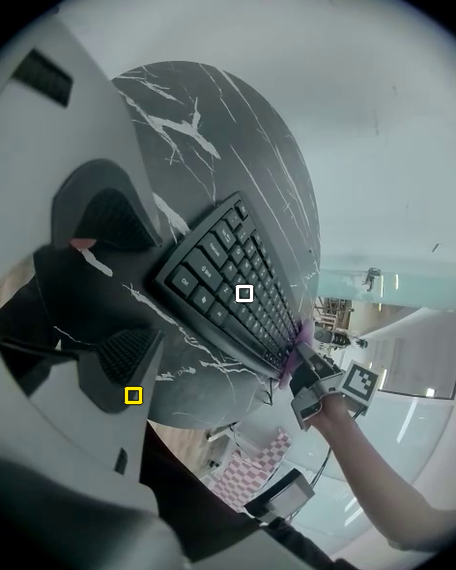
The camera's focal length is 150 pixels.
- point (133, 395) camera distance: 4.6 centimetres
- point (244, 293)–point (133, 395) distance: 13.2 centimetres
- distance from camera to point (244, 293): 15.9 centimetres
